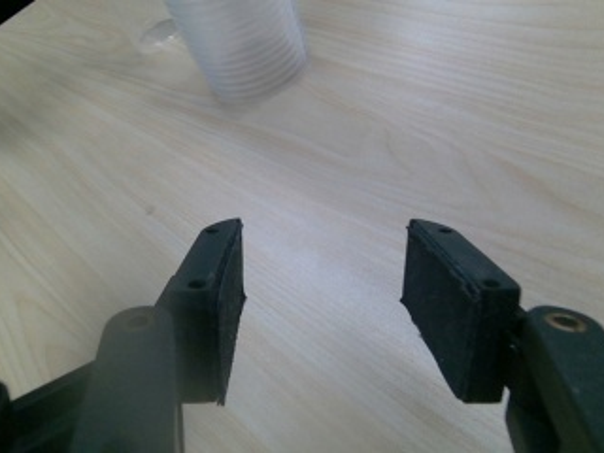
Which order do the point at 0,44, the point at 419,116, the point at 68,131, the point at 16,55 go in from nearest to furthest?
1. the point at 419,116
2. the point at 68,131
3. the point at 16,55
4. the point at 0,44

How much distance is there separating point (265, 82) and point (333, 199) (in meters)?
0.095

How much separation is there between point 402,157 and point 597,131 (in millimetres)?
81

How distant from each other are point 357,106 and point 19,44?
38.6 cm

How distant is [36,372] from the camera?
0.599ft

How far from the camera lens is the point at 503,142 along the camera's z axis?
0.188 m

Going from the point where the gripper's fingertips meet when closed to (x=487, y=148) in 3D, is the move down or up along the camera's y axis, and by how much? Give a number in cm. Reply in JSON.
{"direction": "up", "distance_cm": 4.2}

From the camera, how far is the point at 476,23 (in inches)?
9.38

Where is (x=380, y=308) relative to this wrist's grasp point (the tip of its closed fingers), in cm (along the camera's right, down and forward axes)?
(2.5, 2.5, 4.7)

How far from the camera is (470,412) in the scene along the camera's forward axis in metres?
0.133

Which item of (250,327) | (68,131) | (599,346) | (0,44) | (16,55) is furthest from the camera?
(0,44)

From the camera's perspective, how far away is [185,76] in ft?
0.944

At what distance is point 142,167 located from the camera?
0.245 meters

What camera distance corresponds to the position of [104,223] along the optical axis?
0.225 meters

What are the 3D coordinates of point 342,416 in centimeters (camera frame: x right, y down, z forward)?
(1.4, 6.6, 14.2)

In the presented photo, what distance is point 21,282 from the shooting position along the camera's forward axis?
217 mm

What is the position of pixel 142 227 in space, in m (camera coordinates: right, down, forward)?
(-0.085, 0.001, 0.216)

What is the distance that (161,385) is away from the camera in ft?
0.178

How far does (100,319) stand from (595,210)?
215 millimetres

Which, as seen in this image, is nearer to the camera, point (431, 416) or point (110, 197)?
point (431, 416)

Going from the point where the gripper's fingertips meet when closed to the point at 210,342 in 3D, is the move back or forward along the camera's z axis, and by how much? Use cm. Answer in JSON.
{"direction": "back", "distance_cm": 3.9}

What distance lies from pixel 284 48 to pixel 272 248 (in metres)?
0.123

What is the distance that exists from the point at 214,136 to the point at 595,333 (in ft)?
0.705

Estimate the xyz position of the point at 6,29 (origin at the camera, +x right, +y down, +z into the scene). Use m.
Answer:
(-0.329, -0.220, 0.442)

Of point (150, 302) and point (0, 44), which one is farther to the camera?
point (0, 44)

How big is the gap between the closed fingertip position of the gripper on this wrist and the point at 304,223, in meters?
0.079
